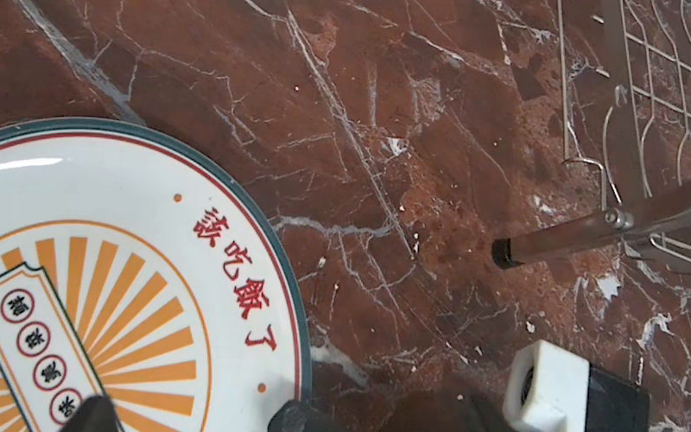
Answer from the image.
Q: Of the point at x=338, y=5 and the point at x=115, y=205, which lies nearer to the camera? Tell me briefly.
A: The point at x=115, y=205, by the look of it.
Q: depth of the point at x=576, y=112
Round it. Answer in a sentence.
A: I'd say 42 cm.
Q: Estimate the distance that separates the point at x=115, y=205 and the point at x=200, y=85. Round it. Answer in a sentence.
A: That's roughly 7 cm.
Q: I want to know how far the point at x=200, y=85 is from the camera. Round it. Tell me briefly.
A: Looks like 27 cm.
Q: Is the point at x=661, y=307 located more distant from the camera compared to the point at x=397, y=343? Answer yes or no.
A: Yes.
